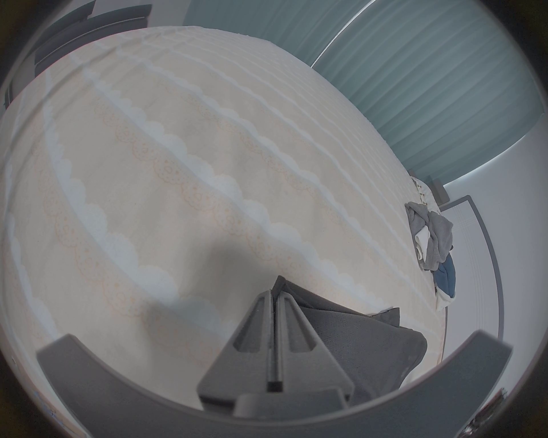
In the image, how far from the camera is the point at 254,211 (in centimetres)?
10.8

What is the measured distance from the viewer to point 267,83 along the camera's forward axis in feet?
0.69

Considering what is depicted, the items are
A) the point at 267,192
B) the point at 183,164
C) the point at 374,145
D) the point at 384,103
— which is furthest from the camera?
the point at 384,103

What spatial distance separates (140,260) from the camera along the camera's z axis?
6.3 centimetres

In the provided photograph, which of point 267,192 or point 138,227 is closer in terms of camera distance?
point 138,227

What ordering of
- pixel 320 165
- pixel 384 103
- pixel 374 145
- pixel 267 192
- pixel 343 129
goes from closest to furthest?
pixel 267 192 < pixel 320 165 < pixel 343 129 < pixel 374 145 < pixel 384 103

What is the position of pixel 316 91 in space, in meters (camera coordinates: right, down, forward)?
(0.137, -0.398, 0.360)

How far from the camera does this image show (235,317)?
3.05 inches

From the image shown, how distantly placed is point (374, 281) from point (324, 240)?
0.10 m

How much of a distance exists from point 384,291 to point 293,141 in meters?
0.23

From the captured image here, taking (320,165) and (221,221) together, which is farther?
(320,165)

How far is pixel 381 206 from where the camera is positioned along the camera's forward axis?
246 mm

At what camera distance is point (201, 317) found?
0.07 m

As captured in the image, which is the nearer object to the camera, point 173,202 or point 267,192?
point 173,202

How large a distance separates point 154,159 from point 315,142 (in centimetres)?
19.9

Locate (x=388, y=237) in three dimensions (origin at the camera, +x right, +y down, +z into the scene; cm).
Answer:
(20.6, 3.2, 22.0)

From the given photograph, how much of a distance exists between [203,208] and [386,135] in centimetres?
158.7

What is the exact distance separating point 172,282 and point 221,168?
0.278ft

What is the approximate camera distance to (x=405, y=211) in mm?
365

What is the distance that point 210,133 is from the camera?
0.373ft

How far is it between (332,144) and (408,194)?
575mm

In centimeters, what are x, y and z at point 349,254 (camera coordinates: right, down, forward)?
(8.2, 3.8, 14.6)

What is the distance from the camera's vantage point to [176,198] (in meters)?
0.08
